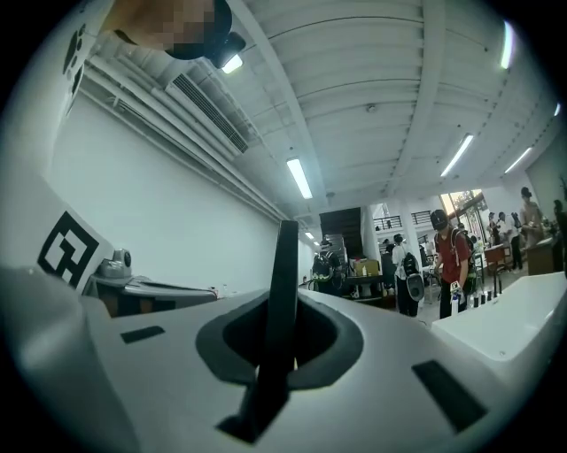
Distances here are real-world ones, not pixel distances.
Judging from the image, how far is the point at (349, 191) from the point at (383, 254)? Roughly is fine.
About 181 cm.
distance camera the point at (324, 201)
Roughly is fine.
About 322 cm.
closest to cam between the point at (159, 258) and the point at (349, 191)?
The point at (159, 258).
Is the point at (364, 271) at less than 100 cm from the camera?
No.
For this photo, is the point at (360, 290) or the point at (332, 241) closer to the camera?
The point at (360, 290).
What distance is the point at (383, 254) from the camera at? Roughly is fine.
About 285 cm.
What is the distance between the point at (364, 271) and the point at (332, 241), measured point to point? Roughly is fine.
About 112 cm.
